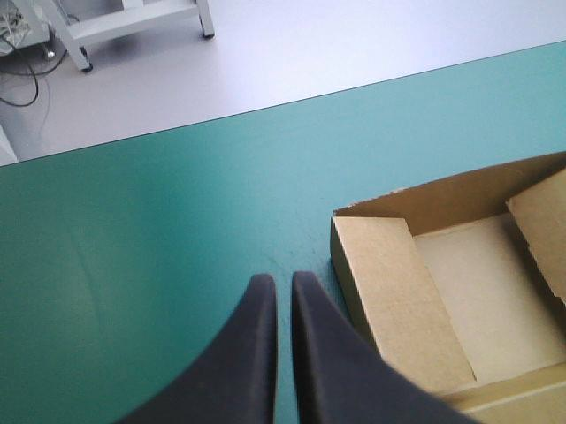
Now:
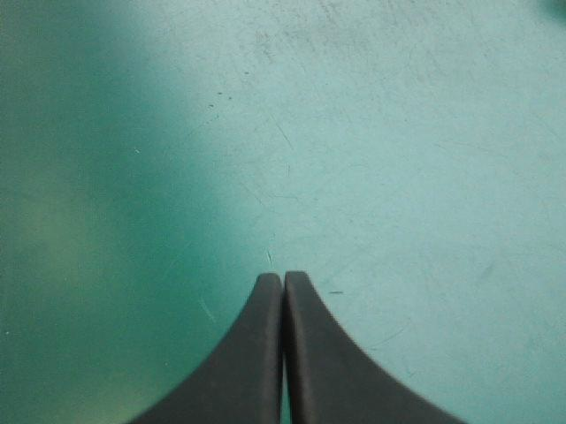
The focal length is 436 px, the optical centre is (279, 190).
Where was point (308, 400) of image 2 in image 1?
on the gripper
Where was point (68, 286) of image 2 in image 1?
out of view
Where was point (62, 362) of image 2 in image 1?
out of view
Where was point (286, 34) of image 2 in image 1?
hidden
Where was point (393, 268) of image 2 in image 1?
out of view
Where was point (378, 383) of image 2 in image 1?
on the gripper
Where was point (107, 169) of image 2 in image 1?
out of view
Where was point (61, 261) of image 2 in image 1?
out of view
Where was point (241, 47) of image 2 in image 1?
hidden
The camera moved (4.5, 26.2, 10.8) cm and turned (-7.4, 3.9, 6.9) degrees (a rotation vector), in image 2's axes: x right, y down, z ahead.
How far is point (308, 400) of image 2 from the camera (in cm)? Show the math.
Same point in image 1: it moves with the camera, so can't triangulate
Depth ≈ 6.3 cm
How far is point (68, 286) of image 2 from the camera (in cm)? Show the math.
Same point in image 1: out of view, so can't triangulate
Depth ≈ 30.4 cm
